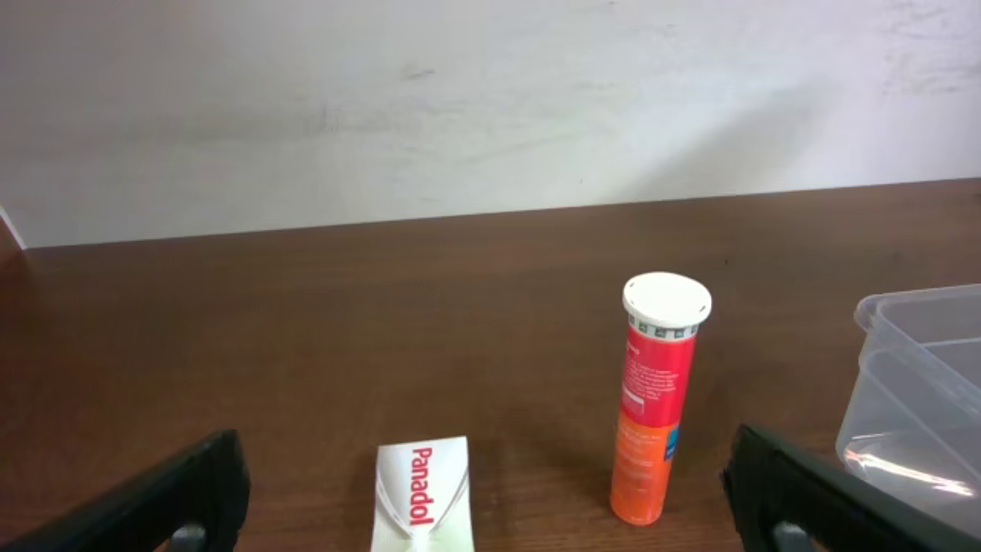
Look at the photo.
In the real scene, the white box at (x=423, y=468) and the white cap at (x=666, y=299) are separated by 15cm, point to point.
To fit around the white cap at (x=666, y=299), the fingers should spread 3cm.
Between the white box at (x=423, y=468) and the white cap at (x=666, y=299), the greater distance from the camera belongs to the white box.
